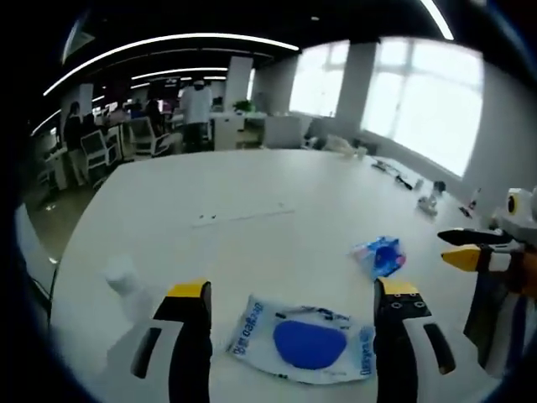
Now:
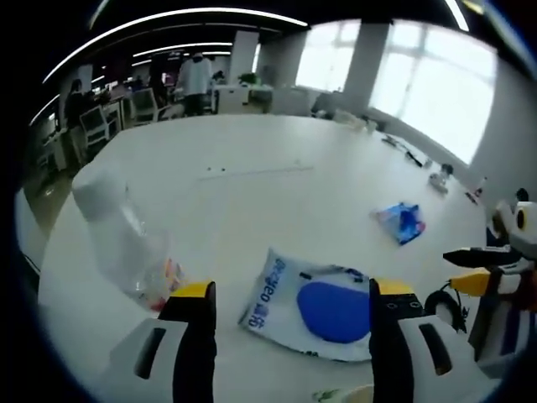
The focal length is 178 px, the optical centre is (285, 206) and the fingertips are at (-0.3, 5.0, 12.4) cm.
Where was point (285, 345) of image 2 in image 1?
[262, 369]
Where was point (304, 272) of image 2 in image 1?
[279, 312]
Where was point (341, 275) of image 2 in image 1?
[313, 314]
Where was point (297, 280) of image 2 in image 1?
[273, 320]
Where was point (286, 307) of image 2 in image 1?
[263, 341]
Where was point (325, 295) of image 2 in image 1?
[297, 331]
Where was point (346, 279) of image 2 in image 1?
[318, 317]
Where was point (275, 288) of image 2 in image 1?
[254, 326]
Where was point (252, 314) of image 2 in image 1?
[236, 345]
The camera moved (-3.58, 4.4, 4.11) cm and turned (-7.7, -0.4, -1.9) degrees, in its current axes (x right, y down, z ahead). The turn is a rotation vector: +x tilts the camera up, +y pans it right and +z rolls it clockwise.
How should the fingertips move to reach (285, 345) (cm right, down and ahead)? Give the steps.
Match in image 1: (262, 369)
Lens distortion: too large to triangulate
Depth by eye ≈ 14.5 cm
Right of the camera ≈ 0.0 cm
Down from the camera ≈ 14.5 cm
Offset = (right, down, depth) - fingertips = (0.0, 14.5, 14.5) - (-0.3, 5.0, 12.4) = (0.3, 9.5, 2.1) cm
Between the fingers? no
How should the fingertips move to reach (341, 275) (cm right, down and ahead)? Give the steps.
Match in image 1: (313, 314)
Lens distortion: significant, but it mostly cancels in the depth
Corrected for the turn = (313, 314) rotated by (7.7, 0.4, 1.9) degrees = (309, 284)
Parallax in x = 309 - 341 = -32 px
Pixels from centre = 309 - 285 = 24 px
Depth = (focal length * move right - pixels from centre * move ahead) / parallax = (178 * (-3.58) - 24 * 4.11) / (-32) = (-637.24 - 98.64) / (-32) = -735.88 / (-32) = 23.0 cm
Right of the camera ≈ 8.0 cm
Down from the camera ≈ 9.8 cm
Offset = (right, down, depth) - fingertips = (8.0, 9.8, 23.0) - (-0.3, 5.0, 12.4) = (8.3, 4.8, 10.6) cm
Between the fingers? no
